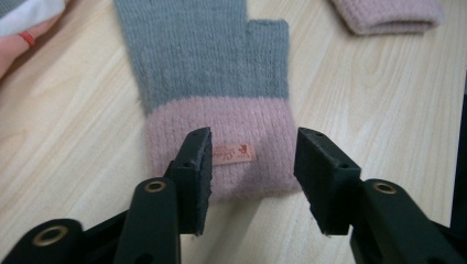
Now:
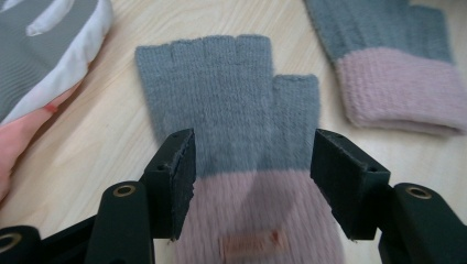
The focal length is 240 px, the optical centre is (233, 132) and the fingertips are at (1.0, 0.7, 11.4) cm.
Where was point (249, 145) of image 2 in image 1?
[222, 76]
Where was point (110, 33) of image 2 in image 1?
out of view
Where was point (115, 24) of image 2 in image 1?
out of view
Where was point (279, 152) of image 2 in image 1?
[250, 84]
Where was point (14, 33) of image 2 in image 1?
out of view
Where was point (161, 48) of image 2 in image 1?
out of view
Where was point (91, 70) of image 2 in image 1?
[70, 12]
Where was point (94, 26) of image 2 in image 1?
out of view
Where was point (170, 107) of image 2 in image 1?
[148, 42]
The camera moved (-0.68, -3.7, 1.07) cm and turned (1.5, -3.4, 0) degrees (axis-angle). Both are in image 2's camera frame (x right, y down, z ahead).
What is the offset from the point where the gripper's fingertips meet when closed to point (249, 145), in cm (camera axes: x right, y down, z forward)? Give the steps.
In image 1: (222, 76)
Lens distortion: small
Without the rotation = (222, 76) rotated by (-1.5, 3.4, 0) degrees = (236, 83)
Disparity in y = 83 − 145 = -62 px
Pixels from centre = 83 − 132 = -49 px
Depth = (focal length × move down − pixels from centre × move ahead) ÷ disparity = (240 × (-3.7) − (-49) × 1.07) ÷ (-62) = (-888 − (-52.43)) ÷ (-62) = -835.57 ÷ (-62) = 13.5 cm
Right of the camera = (x − centre x) × depth ÷ focal length = (249 − 233) × 13.5 ÷ 240 = 0.9 cm
Down from the camera = (y − centre y) × depth ÷ focal length = (145 − 132) × 13.5 ÷ 240 = 0.7 cm
From the fingertips = (right, down, depth) − fingertips = (0.9, 0.7, 13.5) − (1.0, 0.7, 11.4) = (-0.1, 0.0, 2.1) cm
If I closed now, would that point be between the fingertips? no
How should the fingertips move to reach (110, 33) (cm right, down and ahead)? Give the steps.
In image 1: out of view, so can't triangulate
Estimated depth ≈ 17.6 cm
Right of the camera = (x − centre x) × depth ÷ focal length = (110 − 233) × 17.6 ÷ 240 = -9.0 cm
Down from the camera = (y − centre y) × depth ÷ focal length = (33 − 132) × 17.6 ÷ 240 = -7.3 cm
From the fingertips = (right, down, depth) − fingertips = (-9.0, -7.3, 17.6) − (1.0, 0.7, 11.4) = (-10.0, -8.0, 6.2) cm
If I closed now, would that point be between the fingertips? no
